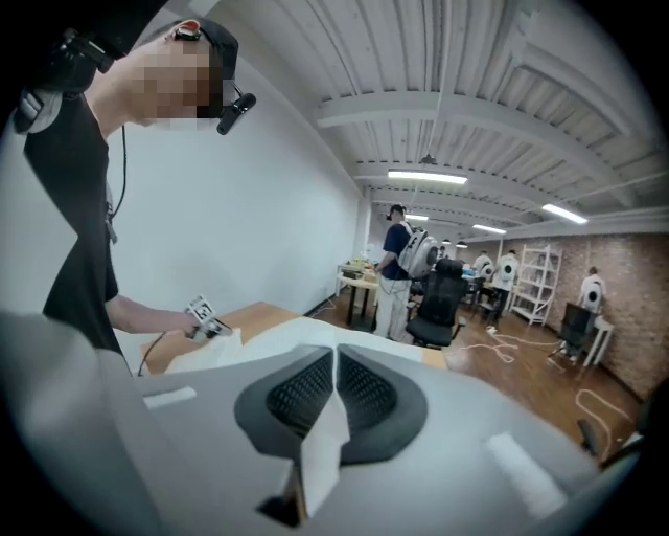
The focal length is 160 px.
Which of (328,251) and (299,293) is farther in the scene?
(328,251)

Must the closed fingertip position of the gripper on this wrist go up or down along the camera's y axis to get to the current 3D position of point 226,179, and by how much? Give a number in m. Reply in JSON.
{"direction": "up", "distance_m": 0.704}

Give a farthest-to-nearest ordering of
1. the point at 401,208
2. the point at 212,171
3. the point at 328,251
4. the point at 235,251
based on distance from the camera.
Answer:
1. the point at 328,251
2. the point at 401,208
3. the point at 235,251
4. the point at 212,171

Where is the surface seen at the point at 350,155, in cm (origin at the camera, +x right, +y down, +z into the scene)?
(28.8, -219.1, 268.5)

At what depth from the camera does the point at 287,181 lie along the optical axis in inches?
61.11

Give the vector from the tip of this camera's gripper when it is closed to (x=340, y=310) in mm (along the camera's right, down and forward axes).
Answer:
(87, 722, 2733)

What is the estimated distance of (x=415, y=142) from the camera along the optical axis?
1941 millimetres

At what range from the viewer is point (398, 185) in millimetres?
3831

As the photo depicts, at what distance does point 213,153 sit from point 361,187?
3770 mm

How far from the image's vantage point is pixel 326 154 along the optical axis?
2104 millimetres

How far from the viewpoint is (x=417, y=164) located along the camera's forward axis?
254.8 centimetres

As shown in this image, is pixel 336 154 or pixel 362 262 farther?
pixel 362 262

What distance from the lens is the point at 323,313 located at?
2.65 meters

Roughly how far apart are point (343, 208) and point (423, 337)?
2.75 metres

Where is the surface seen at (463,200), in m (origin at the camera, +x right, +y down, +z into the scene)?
(3.559, -1.888, 3.497)

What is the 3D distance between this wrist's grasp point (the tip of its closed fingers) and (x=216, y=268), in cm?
126.2

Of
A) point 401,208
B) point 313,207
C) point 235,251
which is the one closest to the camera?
point 235,251

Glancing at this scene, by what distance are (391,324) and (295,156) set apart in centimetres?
236.5

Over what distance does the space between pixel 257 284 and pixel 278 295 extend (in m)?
0.38

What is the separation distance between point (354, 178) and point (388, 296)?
261.6cm

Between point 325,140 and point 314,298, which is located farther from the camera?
point 314,298

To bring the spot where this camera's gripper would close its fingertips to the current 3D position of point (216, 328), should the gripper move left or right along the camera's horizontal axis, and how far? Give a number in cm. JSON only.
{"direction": "left", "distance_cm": 43.8}

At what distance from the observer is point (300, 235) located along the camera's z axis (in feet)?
6.46

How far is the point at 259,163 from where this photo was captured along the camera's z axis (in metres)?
1.16

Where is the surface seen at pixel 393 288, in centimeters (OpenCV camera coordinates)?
(64.1, 22.5, 169.0)

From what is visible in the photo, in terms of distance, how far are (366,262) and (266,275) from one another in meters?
2.60

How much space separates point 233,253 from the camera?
3.729 feet
